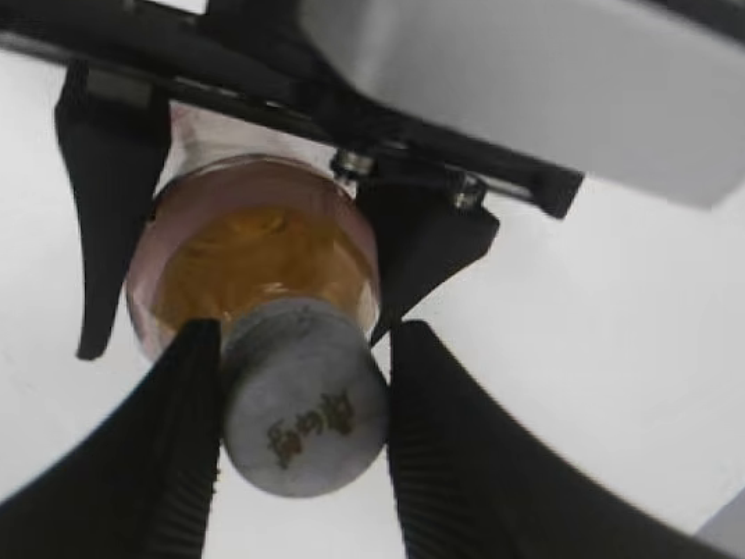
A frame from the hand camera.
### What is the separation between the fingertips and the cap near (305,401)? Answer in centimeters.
1.3

